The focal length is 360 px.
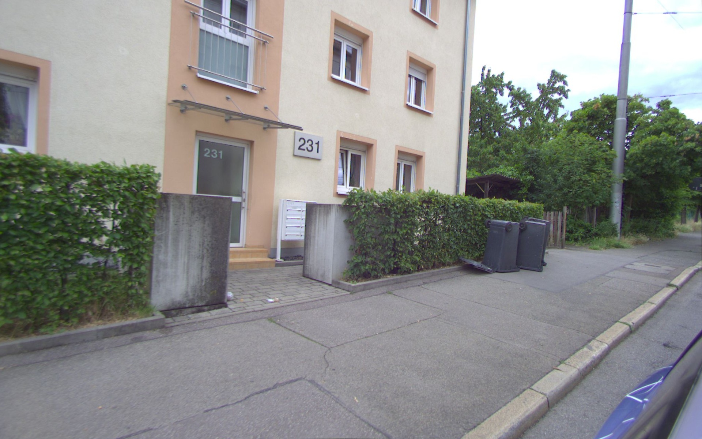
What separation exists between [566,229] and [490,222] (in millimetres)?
9005

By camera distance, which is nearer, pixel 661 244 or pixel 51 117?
pixel 51 117

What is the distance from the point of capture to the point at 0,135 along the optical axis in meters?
5.20

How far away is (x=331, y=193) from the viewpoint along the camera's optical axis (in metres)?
8.68

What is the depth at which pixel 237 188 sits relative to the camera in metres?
7.82

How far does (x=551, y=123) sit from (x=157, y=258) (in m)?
19.2

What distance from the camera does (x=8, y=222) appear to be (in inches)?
118

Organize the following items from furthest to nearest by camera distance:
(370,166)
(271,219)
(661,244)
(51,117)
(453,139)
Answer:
(661,244) → (453,139) → (370,166) → (271,219) → (51,117)

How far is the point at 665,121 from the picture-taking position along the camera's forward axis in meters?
13.4

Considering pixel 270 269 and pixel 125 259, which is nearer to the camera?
pixel 125 259

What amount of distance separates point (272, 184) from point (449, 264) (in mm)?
3959

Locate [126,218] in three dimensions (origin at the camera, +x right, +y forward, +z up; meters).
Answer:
(-2.17, 3.58, -0.03)

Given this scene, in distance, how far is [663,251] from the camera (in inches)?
477

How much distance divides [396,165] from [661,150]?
399 inches

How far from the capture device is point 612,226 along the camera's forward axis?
13639mm

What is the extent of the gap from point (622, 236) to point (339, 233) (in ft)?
42.9

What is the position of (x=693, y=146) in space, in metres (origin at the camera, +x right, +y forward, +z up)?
(12.11, 12.68, 2.30)

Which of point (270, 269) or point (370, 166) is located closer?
point (270, 269)

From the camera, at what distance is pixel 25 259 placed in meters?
3.10

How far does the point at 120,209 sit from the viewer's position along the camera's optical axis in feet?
11.6

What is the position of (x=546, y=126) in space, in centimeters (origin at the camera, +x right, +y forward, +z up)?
(1005, 1827, 433)

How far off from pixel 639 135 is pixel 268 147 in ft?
47.2

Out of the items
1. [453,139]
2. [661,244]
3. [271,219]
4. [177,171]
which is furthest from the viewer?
[661,244]
